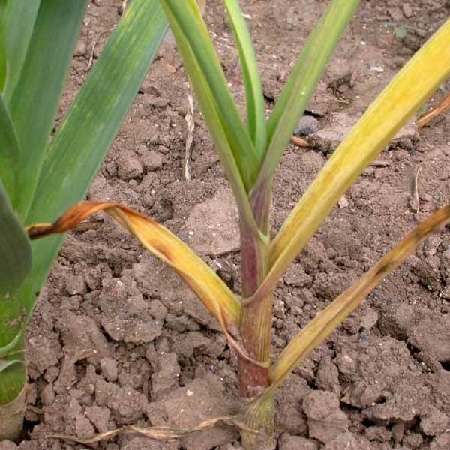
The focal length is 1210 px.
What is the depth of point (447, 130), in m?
0.986
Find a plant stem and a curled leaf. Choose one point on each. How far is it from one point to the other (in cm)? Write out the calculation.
Plant stem: pixel (4, 346), depth ≈ 65.4 cm
Curled leaf: pixel (166, 253), depth ≈ 62.3 cm
Offset across the image ≈ 10.3 cm
Depth offset = 65.4 − 62.3 = 3.1 cm
Total distance = √(offset across the image² + depth offset²) = √(10.3² + 3.1²) = 10.8 cm
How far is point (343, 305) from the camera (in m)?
0.624
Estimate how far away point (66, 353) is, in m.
0.767
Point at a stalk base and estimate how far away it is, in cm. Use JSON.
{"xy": [2, 418], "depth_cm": 70.4}
